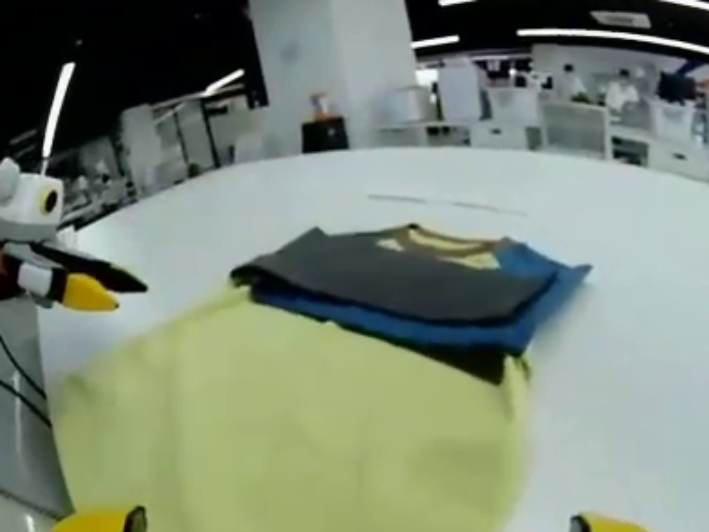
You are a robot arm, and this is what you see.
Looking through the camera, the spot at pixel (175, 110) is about 502.6 cm away.
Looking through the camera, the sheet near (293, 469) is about 16.5 cm away.
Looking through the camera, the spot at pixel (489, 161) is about 82.3 cm away.
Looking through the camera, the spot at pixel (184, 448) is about 18.8 cm away.
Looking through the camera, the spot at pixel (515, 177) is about 66.6 cm away.
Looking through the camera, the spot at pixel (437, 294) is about 28.3 cm away.
